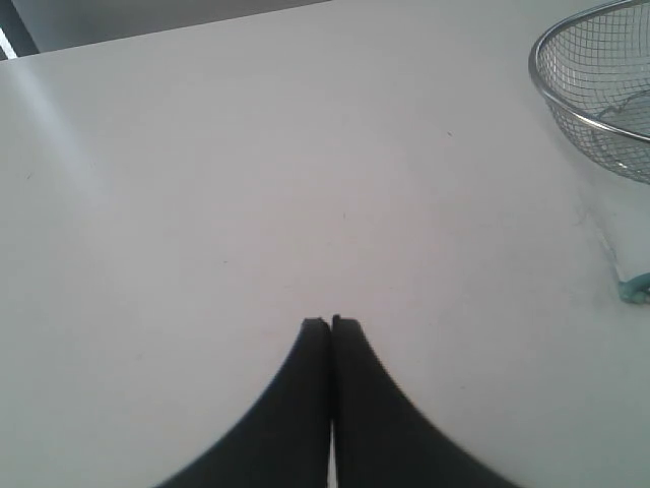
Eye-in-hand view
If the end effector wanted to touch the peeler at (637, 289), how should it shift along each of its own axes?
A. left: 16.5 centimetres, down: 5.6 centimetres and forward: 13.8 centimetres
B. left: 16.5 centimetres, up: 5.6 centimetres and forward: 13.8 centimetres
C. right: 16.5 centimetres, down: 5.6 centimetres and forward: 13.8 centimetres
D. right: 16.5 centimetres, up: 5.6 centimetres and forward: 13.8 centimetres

C

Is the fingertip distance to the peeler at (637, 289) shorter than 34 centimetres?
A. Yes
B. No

A

